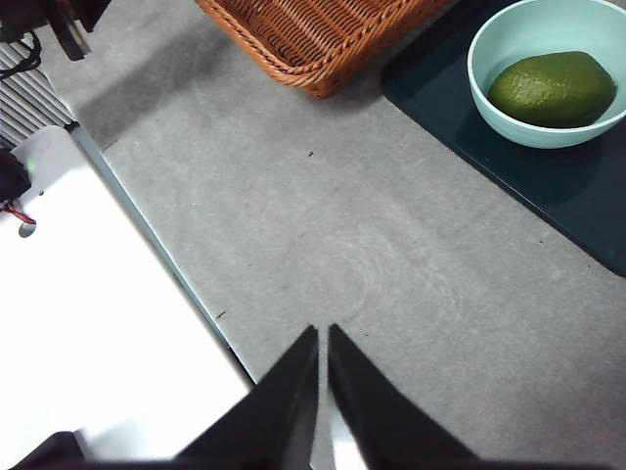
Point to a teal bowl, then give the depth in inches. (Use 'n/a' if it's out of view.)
494,43, 13.5 inches

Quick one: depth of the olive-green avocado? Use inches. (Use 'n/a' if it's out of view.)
11.9

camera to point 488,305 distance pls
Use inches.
12.3

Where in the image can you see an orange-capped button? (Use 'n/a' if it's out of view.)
n/a

